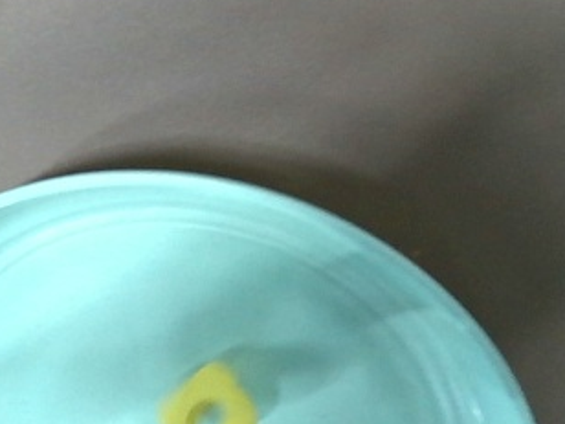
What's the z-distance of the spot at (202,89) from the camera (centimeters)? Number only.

17.3

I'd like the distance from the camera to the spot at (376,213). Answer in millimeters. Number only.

182

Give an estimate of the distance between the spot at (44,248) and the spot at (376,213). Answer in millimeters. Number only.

86

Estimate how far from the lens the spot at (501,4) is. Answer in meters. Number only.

0.162

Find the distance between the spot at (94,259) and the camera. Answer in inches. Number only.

7.3

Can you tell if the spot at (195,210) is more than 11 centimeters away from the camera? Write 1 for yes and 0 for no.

1

